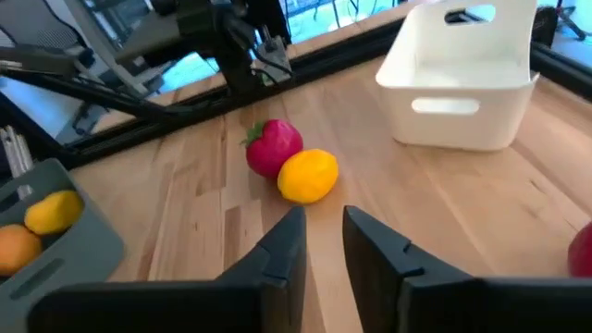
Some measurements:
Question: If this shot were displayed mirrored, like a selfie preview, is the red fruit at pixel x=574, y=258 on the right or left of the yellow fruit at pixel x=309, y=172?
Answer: left

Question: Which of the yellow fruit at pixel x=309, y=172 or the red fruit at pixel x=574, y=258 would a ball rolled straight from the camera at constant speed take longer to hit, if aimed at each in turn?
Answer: the yellow fruit

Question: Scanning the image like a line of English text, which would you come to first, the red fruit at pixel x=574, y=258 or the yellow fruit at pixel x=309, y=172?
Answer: the yellow fruit

